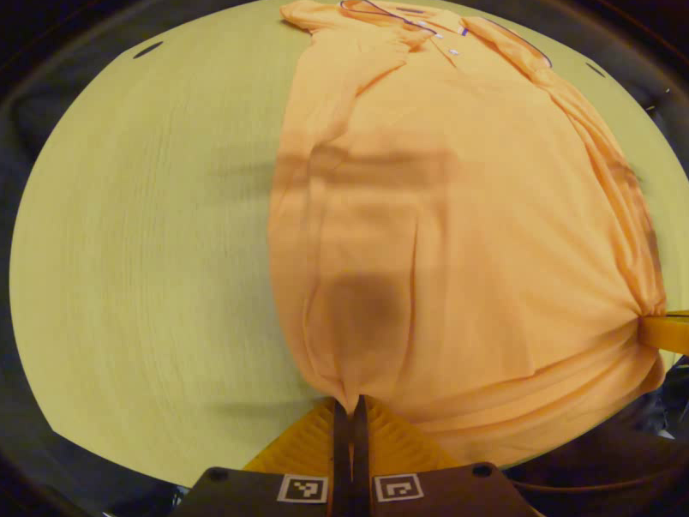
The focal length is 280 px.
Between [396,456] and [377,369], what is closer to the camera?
[396,456]

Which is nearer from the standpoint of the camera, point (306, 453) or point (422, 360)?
point (306, 453)

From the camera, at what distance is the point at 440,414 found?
14.9 cm

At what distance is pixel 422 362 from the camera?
0.146 m

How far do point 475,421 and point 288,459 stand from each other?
0.487ft

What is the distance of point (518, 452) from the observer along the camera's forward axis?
14.7 cm

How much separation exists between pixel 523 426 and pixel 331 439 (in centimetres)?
18.0

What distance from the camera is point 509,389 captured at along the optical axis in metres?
0.151

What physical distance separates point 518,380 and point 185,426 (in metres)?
0.244

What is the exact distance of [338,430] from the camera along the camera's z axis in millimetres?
100

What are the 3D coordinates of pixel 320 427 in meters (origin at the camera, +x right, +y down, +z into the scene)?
(-0.011, 0.087, 0.102)

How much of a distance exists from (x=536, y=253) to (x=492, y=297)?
5.4 centimetres

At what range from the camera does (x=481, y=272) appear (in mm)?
155

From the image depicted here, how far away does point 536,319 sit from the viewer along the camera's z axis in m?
0.156

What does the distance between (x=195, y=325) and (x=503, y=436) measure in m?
0.248

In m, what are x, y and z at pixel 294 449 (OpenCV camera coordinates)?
(-0.020, 0.083, 0.080)

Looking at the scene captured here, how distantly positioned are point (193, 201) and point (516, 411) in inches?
11.38

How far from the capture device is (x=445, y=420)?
0.489ft

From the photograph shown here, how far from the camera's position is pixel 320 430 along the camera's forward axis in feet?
0.324

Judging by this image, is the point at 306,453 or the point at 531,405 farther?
the point at 531,405

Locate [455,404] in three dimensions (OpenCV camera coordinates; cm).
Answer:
(7.5, 10.8, 14.7)
